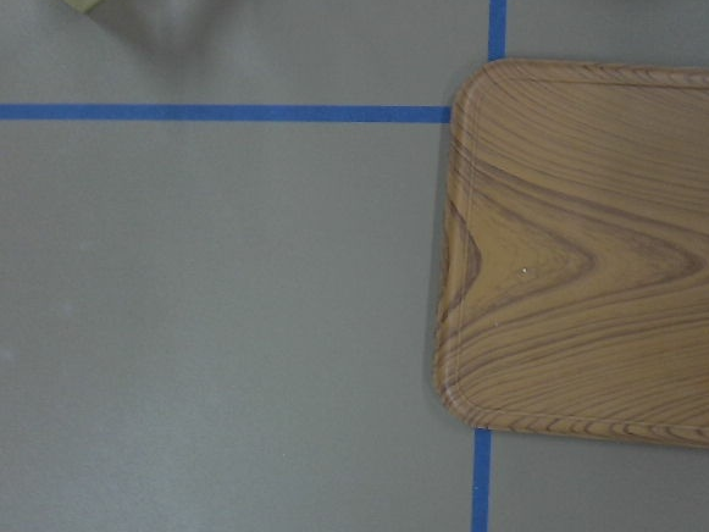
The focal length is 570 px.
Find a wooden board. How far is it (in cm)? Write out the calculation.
Position in the image: (611, 298)
Edge pixels: (606, 437), (624, 66)
Size in pixels = sqrt((624 - 606)^2 + (437 - 66)^2) = 371 px
Real size: about 21.2 cm
Depth = focal length * real size / size in pixels = 570 * 21.2 / 371 = 32.6 cm
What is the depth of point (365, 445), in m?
0.34
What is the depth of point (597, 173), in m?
0.32
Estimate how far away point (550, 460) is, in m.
0.34
